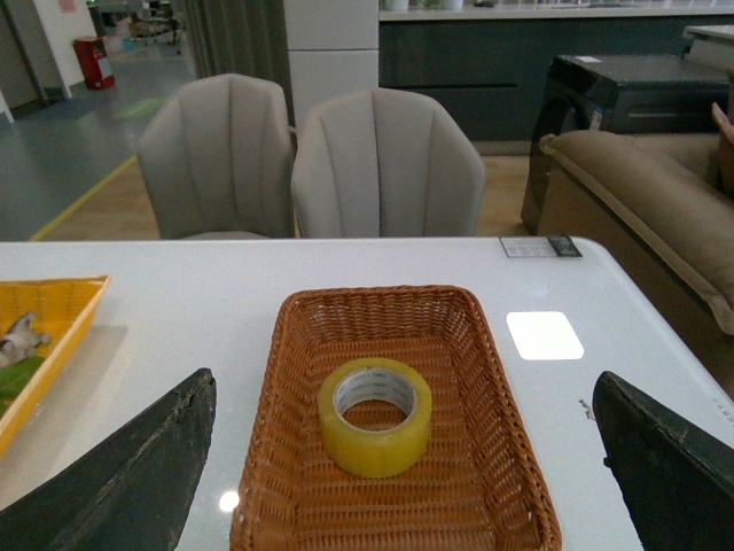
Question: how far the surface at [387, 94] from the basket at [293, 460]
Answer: Estimated: 32.8 in.

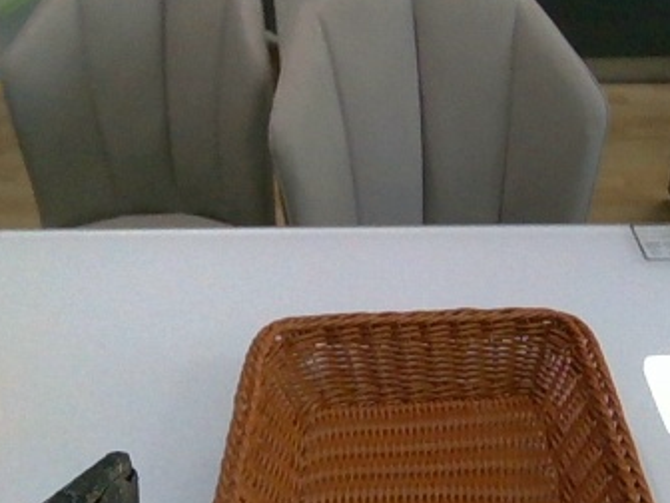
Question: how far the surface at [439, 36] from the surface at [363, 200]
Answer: Estimated: 9.3 in.

